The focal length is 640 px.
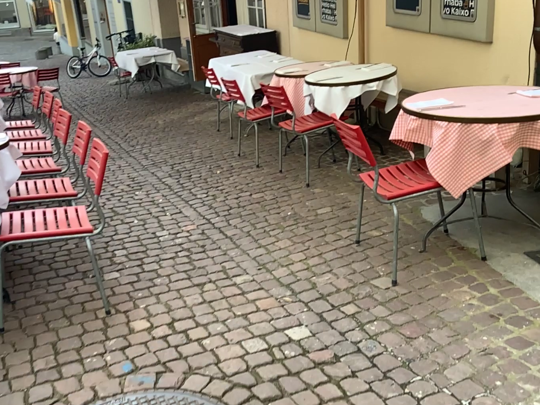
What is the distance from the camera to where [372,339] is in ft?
8.50

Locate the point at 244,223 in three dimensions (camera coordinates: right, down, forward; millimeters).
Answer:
(-165, 131, 4075)

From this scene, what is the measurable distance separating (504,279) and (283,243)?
1.24m

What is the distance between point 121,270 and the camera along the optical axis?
3461 mm

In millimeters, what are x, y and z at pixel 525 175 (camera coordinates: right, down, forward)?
(1631, -176, 4130)

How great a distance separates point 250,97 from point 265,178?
0.64 m

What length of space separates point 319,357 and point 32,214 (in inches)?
63.5

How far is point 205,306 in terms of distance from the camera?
2.99 meters

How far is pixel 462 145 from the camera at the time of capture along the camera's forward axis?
2.91 meters

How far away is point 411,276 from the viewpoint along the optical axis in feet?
10.1

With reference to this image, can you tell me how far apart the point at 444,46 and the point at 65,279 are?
130 inches

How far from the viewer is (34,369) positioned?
2.54 metres

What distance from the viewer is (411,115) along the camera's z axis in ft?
10.2

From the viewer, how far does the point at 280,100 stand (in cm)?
473

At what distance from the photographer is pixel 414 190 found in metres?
2.94

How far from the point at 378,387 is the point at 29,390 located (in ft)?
4.28

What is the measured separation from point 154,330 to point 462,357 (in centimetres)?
128

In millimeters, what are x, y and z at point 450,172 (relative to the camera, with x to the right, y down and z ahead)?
(834, -141, 2973)
